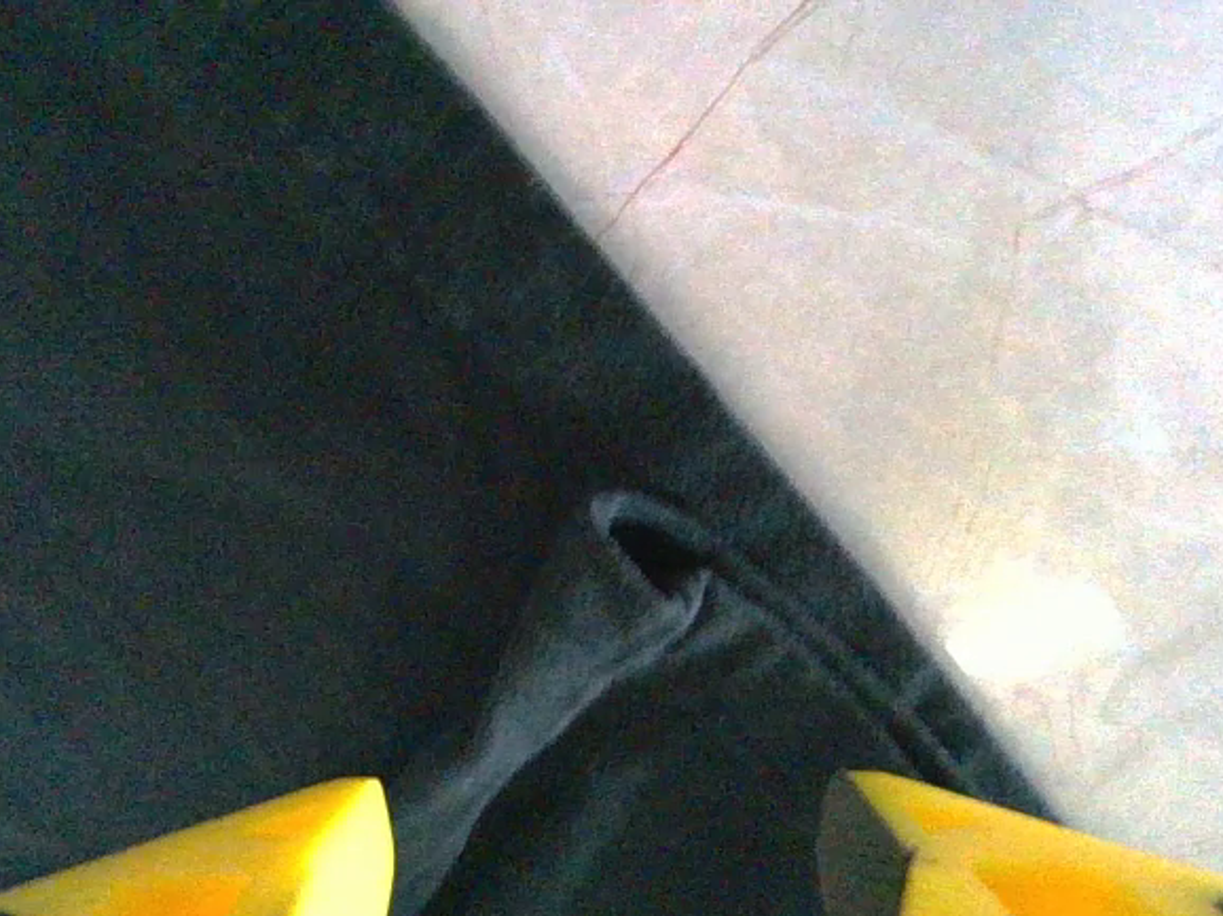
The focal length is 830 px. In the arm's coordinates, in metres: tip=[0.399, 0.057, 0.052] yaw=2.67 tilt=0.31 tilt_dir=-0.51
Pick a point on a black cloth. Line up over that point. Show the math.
Black cloth: pixel (288, 375)
Spot straight below the gripper: (665, 674)
Offset right in the picture ≈ -0.060 m
Offset up in the picture ≈ 0.038 m
Picture right, in the arm's axes = (cos(yaw), sin(yaw)) = (cos(2.67), sin(2.67)) = (-0.891, 0.454)
Picture up, in the arm's axes = (-sin(yaw), cos(yaw)) = (-0.454, -0.891)
Move = offset right × picture right + offset up × picture up = -0.060 × (-0.891, 0.454) + 0.038 × (-0.454, -0.891) = (0.036, -0.061) m
Target = tip + move = (0.399, 0.057) + (0.036, -0.061) = (0.435, -0.004) m
Distance to move = √(0.036² + (-0.061)²) = 0.071 m
Lined up to begin with (within 0.02 m)? 0.071 ≥ 0.02, so no
